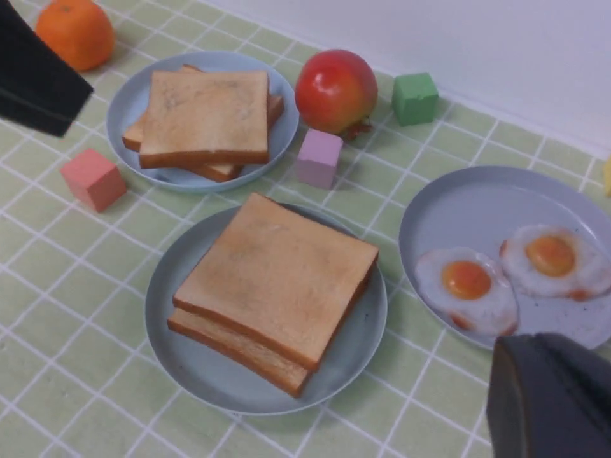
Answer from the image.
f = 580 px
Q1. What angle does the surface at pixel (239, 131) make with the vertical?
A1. 89 degrees.

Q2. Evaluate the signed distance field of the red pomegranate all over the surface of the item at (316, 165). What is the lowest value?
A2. 1 centimetre.

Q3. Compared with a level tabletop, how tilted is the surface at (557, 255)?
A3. 4 degrees.

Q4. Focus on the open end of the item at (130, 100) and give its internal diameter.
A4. 17 centimetres.

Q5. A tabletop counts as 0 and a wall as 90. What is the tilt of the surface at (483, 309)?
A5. 7 degrees.

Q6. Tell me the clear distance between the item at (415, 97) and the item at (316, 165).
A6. 8 centimetres.

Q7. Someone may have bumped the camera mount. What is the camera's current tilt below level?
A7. 54 degrees.

